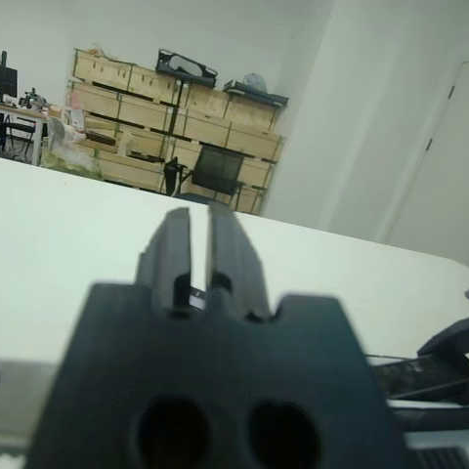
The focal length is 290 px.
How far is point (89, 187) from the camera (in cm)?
62.3
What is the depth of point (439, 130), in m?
2.726
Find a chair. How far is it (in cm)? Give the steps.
Pixel: (215, 175)
Endpoints: (165, 167), (237, 180)
Span in the image = √((237 − 165)² + (180 − 167)²) = 73 px
Physical span ≈ 76.7 cm
Depth = focal length × physical span ÷ span in the image = 290 × 76.7 ÷ 73 = 304.7 cm
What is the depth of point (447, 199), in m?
2.490
